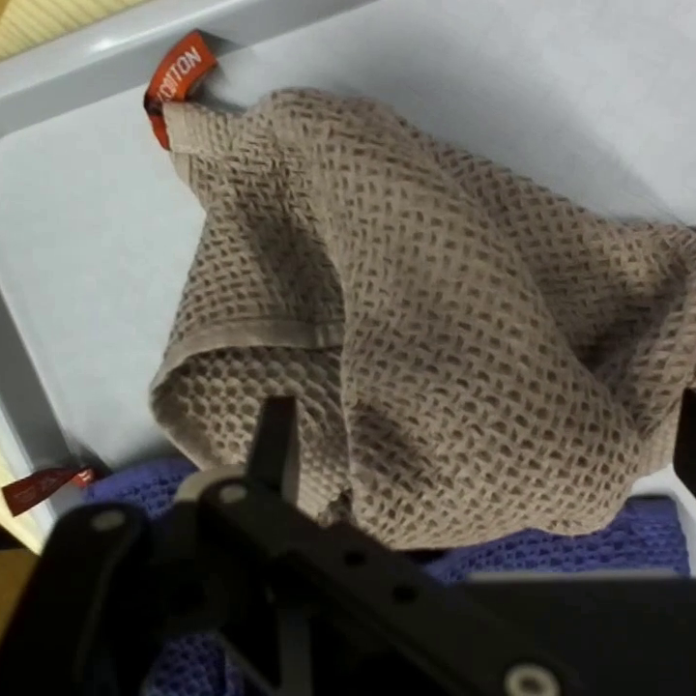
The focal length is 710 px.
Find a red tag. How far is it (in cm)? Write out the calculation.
Location: (188, 64)
Edge pixels: (152, 126), (202, 38)
Apparent span = sqrt((202 - 152)**2 + (126 - 38)**2) = 101 px
True span ~ 3.3 cm
Distance = focal length * true span / apparent span = 710 * 3.3 / 101 = 23.2 cm
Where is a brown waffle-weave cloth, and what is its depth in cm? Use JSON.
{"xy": [488, 327], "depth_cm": 16.1}
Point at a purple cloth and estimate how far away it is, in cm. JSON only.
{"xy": [639, 542], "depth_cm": 24.2}
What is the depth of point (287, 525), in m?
0.099
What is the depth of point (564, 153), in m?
0.215
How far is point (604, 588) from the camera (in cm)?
9.0
